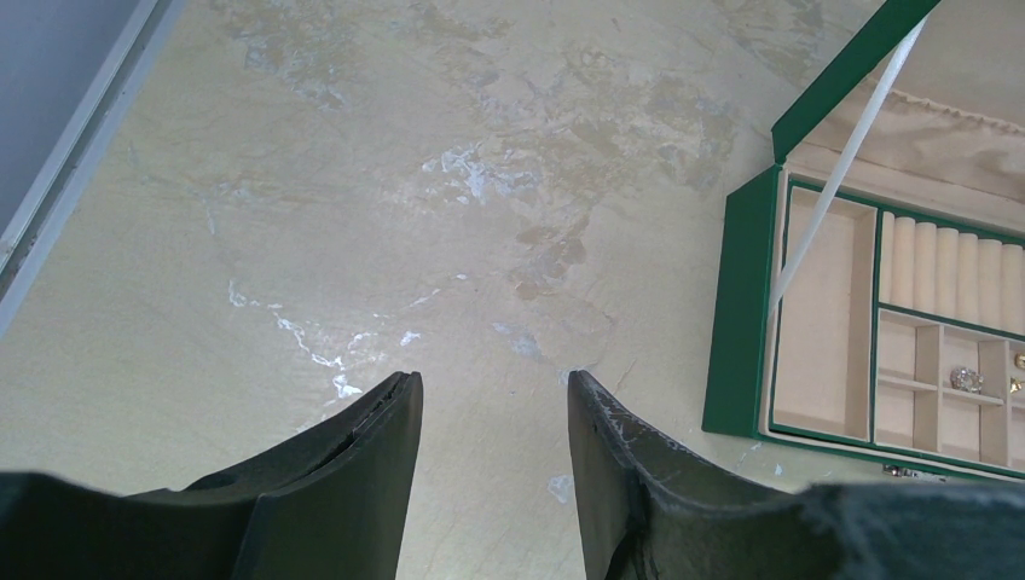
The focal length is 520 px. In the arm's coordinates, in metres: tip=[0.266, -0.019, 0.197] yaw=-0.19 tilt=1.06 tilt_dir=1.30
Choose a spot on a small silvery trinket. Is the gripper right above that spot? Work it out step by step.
Small silvery trinket: pixel (966, 380)
Spot straight below the gripper: (462, 399)
Error right in the image ≈ 0.322 m
Error up in the image ≈ 0.014 m
Image right, in the arm's axes = (cos(yaw), sin(yaw)) = (cos(-0.19), sin(-0.19)) = (0.982, -0.189)
Image up, in the arm's axes = (-sin(yaw), cos(yaw)) = (0.189, 0.982)
Move = error right * image right + error up * image up = 0.322 * (0.982, -0.189) + 0.014 * (0.189, 0.982) = (0.319, -0.047) m
Target = tip + move = (0.266, -0.019) + (0.319, -0.047) = (0.585, -0.066) m
Distance to move = sqrt(0.319^2 + (-0.047)^2) = 0.322 m
Lined up (within 0.02 m)? 0.322 >= 0.02, so no
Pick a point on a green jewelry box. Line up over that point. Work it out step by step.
Green jewelry box: pixel (866, 371)
Spot straight below the gripper: (462, 399)
Error right in the image ≈ 0.238 m
Error up in the image ≈ 0.017 m
Image right, in the arm's axes = (cos(yaw), sin(yaw)) = (cos(-0.19), sin(-0.19)) = (0.982, -0.189)
Image up, in the arm's axes = (-sin(yaw), cos(yaw)) = (0.189, 0.982)
Move = error right * image right + error up * image up = 0.238 * (0.982, -0.189) + 0.017 * (0.189, 0.982) = (0.237, -0.028) m
Target = tip + move = (0.266, -0.019) + (0.237, -0.028) = (0.503, -0.047) m
Distance to move = sqrt(0.237^2 + (-0.028)^2) = 0.239 m
Already lined up (within 0.02 m)? 0.239 >= 0.02, so no
